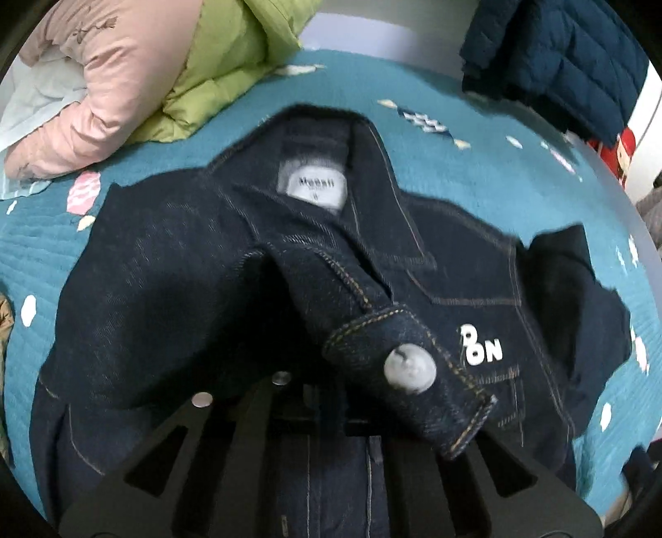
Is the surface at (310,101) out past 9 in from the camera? Yes
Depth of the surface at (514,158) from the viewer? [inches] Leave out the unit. 13.6
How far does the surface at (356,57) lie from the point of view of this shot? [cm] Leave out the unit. 52.4
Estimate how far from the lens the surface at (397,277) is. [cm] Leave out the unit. 17.4
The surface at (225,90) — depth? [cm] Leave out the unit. 27.3
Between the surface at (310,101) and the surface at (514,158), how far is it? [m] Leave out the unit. 0.374
